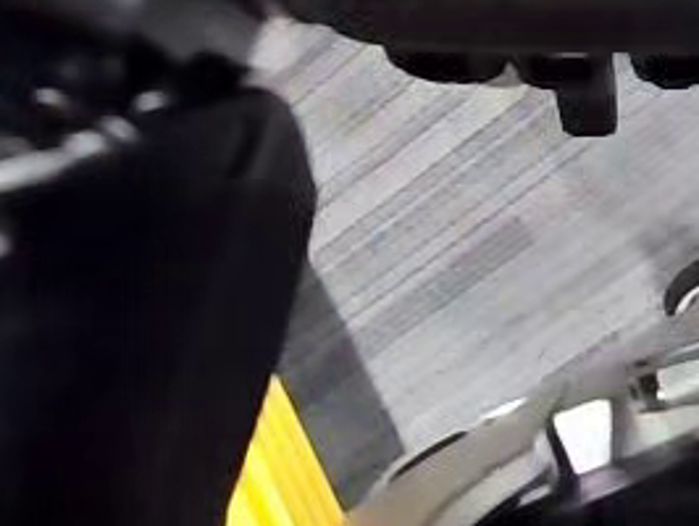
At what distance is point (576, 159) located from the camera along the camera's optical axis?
2.089ft

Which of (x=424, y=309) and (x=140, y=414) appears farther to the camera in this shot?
(x=424, y=309)

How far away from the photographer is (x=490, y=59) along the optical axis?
0.088 metres

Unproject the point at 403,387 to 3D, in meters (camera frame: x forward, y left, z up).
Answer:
(0.734, -0.049, -0.114)

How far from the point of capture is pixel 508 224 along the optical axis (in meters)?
0.672

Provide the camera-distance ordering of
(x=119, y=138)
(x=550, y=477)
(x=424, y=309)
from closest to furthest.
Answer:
(x=119, y=138), (x=550, y=477), (x=424, y=309)

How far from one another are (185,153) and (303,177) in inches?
0.59

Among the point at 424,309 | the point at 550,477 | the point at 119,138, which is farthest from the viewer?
the point at 424,309

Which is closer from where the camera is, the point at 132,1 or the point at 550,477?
the point at 132,1

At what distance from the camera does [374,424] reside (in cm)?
74.4

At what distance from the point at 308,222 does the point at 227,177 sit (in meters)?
0.014

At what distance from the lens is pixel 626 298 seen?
622 millimetres

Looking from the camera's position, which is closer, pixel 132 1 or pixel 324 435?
pixel 132 1

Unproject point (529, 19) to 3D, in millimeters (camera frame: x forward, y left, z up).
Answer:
(66, -15, 21)

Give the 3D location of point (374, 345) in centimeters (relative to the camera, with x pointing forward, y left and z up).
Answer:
(74.8, -2.4, -7.7)

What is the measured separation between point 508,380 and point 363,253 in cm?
17.7

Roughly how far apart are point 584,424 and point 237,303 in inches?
3.53

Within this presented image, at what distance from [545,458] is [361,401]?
64.5 centimetres

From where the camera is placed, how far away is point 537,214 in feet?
2.159

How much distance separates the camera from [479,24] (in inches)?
2.66

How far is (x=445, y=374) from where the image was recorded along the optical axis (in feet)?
2.336

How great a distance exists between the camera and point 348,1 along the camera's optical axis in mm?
65

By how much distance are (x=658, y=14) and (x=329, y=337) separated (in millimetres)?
709
